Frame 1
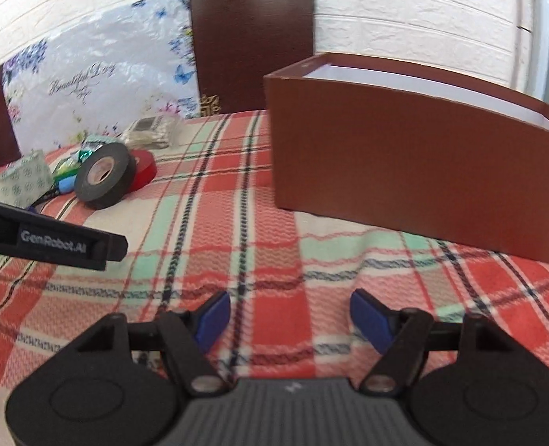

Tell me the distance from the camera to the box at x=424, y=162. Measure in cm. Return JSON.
{"estimate_cm": 16.0}

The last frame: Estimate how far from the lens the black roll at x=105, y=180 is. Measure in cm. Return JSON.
{"estimate_cm": 25.4}

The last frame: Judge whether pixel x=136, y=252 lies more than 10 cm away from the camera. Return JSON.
{"estimate": true}

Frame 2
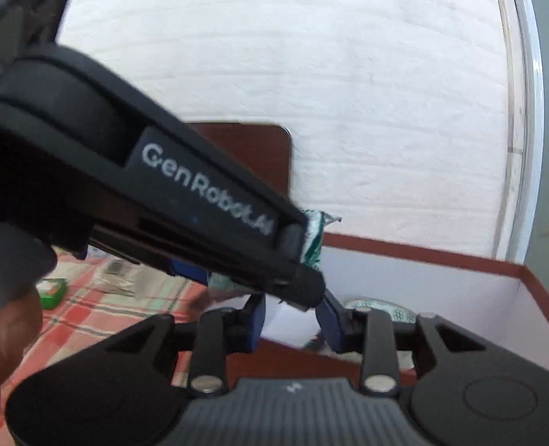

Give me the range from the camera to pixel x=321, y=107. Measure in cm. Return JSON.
{"estimate_cm": 47.3}

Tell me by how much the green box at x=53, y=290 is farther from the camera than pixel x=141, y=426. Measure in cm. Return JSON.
{"estimate_cm": 28.1}

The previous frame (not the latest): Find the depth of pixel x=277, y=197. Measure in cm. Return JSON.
{"estimate_cm": 22.8}

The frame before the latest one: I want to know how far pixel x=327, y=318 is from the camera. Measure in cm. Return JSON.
{"estimate_cm": 14.6}

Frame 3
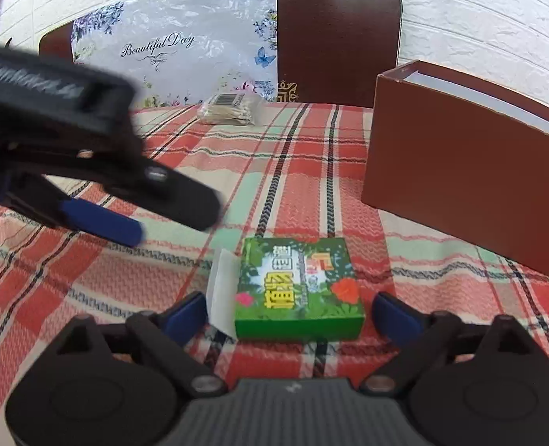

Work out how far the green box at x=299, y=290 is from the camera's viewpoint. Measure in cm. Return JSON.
{"estimate_cm": 12.2}

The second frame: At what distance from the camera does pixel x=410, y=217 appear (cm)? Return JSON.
{"estimate_cm": 51.9}

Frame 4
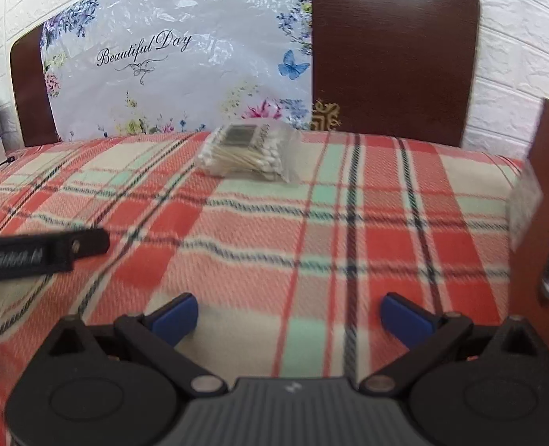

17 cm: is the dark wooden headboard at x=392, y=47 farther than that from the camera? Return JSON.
{"estimate": true}

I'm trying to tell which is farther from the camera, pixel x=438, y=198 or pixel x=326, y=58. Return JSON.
{"estimate": "pixel x=326, y=58"}

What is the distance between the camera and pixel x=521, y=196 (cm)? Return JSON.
{"estimate_cm": 15.9}

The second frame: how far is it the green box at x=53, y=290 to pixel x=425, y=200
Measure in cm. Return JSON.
{"estimate_cm": 64.7}

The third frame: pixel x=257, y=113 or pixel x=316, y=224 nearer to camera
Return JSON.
{"estimate": "pixel x=316, y=224"}

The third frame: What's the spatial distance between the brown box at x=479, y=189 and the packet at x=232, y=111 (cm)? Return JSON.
{"estimate_cm": 30.6}

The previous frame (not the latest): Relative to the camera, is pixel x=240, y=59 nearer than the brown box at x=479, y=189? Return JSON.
{"estimate": false}

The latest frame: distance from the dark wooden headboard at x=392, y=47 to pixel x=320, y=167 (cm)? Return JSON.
{"estimate_cm": 17.8}

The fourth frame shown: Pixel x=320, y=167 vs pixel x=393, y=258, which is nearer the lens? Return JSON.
{"estimate": "pixel x=393, y=258"}

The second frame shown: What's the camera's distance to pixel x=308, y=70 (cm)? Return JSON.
{"estimate_cm": 45.7}

